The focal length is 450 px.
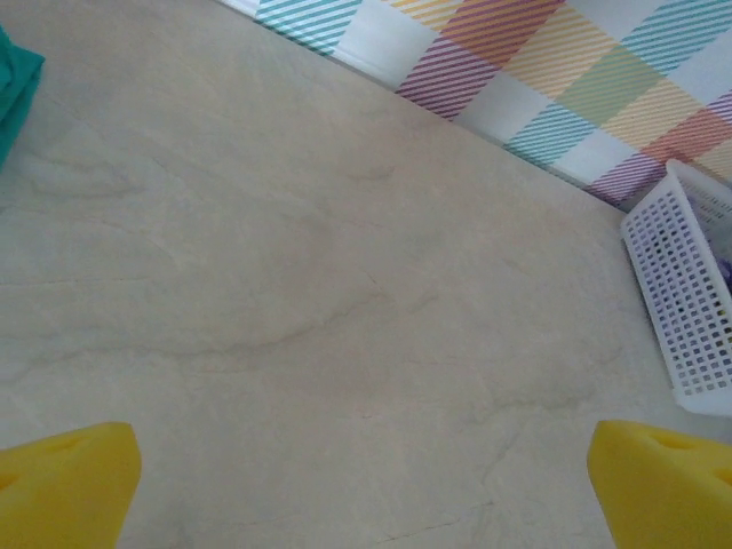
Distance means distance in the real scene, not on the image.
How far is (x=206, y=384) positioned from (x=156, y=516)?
75 millimetres

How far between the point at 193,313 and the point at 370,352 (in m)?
0.134

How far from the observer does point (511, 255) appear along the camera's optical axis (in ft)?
1.635

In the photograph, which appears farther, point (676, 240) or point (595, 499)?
point (676, 240)

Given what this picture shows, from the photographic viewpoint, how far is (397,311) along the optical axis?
0.382m

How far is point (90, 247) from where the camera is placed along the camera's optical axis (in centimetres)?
27.9

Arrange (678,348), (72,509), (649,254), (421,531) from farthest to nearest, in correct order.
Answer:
(649,254) → (678,348) → (421,531) → (72,509)

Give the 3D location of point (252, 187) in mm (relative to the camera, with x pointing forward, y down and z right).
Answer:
(361, -72, -86)

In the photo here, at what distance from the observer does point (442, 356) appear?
0.386 m

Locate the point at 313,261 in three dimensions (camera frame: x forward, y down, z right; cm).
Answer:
(36.0, -1.2, -3.6)

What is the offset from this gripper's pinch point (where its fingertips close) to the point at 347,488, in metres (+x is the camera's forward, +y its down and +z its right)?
(0.203, 0.106, -0.009)

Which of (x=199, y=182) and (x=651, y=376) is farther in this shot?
(x=651, y=376)

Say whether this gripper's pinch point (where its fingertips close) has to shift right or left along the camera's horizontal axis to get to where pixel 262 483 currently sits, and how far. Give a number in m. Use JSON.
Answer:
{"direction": "left", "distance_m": 0.060}

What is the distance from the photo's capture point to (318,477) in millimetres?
290

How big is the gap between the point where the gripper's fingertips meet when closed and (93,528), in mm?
51

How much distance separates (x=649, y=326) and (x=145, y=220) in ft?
1.986

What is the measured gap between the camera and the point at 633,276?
620 millimetres

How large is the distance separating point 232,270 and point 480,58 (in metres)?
0.368

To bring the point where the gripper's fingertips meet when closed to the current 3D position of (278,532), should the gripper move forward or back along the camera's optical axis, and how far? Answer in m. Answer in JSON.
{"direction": "forward", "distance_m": 0.171}

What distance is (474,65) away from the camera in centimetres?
50.0

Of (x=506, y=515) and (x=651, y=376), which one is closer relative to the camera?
(x=506, y=515)

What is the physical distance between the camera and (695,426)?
0.542 m

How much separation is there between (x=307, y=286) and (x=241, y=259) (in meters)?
0.053

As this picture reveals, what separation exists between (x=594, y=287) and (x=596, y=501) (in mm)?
256

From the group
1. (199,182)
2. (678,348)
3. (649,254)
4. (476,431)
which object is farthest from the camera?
(649,254)

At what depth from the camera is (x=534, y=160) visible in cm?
62.8

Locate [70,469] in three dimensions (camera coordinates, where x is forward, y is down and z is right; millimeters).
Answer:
(74, 32, -48)
